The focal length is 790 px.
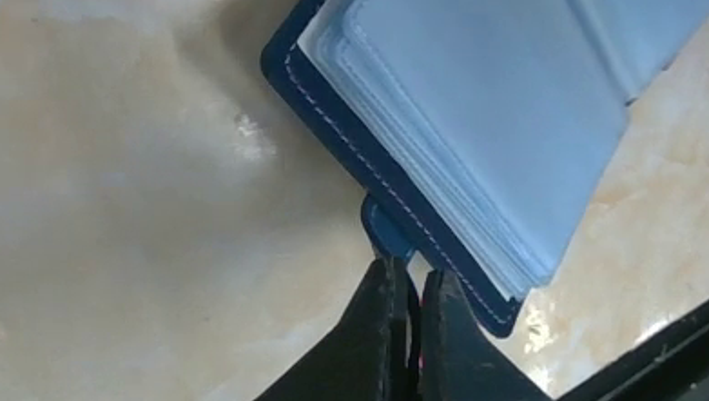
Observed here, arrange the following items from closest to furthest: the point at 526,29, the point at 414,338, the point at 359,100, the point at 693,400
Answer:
1. the point at 414,338
2. the point at 359,100
3. the point at 526,29
4. the point at 693,400

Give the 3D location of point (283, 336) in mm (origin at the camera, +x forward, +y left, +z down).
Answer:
(193, 17, 33)

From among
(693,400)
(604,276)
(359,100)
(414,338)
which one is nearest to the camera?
(414,338)

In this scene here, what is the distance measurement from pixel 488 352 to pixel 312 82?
78mm

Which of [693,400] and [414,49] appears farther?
[693,400]

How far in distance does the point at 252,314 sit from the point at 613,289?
5.29 inches

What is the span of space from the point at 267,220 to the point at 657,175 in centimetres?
14.3

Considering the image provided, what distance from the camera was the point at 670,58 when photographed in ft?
0.725

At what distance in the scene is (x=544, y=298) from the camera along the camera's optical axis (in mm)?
243

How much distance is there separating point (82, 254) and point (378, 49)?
7.2 cm

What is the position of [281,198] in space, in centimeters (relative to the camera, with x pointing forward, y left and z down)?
(18.2, 1.6, -0.1)

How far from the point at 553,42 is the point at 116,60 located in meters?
0.104

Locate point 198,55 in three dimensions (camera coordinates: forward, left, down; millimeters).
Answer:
(162, 31, -30)

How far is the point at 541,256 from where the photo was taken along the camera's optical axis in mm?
198

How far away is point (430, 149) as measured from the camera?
17.2cm

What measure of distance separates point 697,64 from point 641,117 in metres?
0.030

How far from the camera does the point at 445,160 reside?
174mm

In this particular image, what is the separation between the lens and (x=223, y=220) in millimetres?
175

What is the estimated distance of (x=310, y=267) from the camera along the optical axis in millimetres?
191

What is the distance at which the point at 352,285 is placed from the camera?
0.200 metres

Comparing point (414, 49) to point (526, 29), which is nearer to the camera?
point (414, 49)

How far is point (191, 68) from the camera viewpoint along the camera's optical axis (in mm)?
162

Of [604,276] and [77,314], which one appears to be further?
[604,276]
